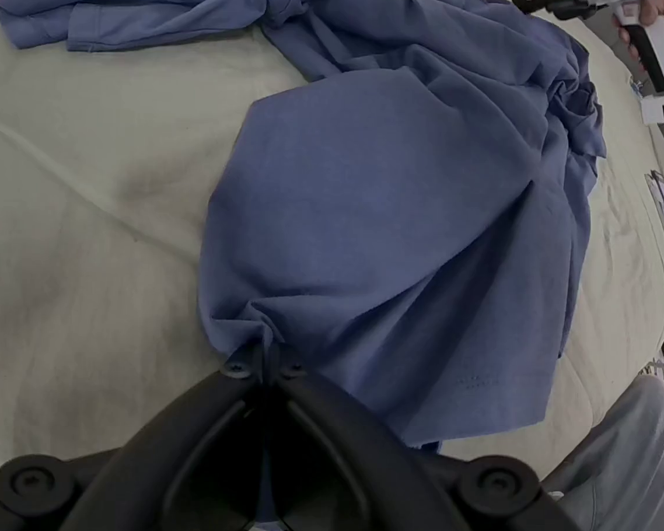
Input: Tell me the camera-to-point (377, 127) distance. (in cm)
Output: 15.7 centimetres
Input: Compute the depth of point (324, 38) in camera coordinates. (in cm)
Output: 18.2 centimetres
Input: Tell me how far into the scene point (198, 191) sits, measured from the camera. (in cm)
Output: 12.7 centimetres
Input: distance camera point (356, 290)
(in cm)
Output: 14.1 centimetres
